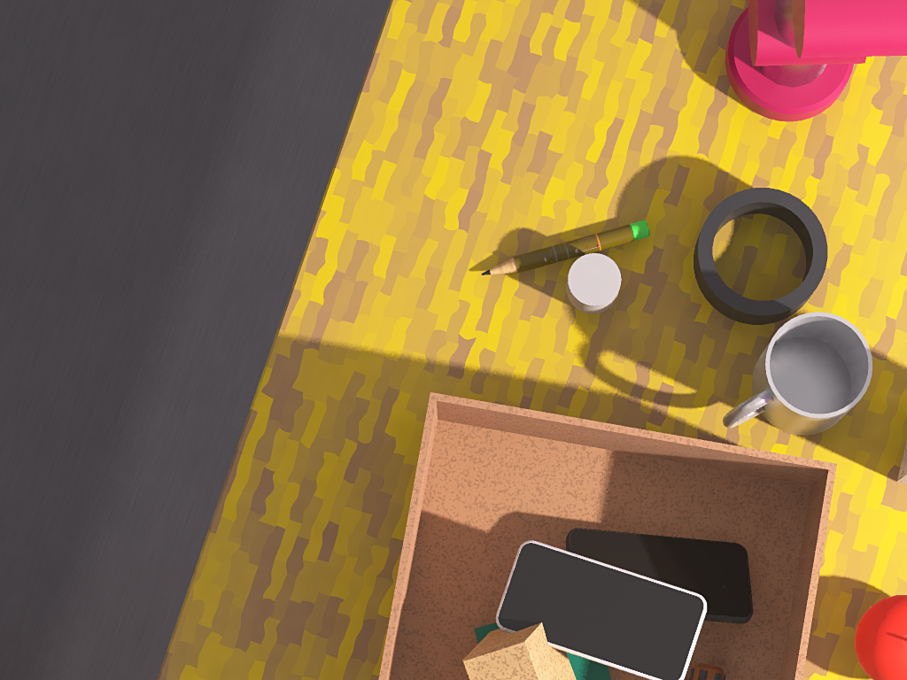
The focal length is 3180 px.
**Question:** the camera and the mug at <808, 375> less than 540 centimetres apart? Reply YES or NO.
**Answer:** YES.

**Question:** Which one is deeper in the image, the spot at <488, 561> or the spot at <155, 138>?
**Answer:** The spot at <155, 138>.

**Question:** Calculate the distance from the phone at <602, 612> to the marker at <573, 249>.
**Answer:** 29 centimetres.

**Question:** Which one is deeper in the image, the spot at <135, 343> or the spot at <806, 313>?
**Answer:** The spot at <135, 343>.

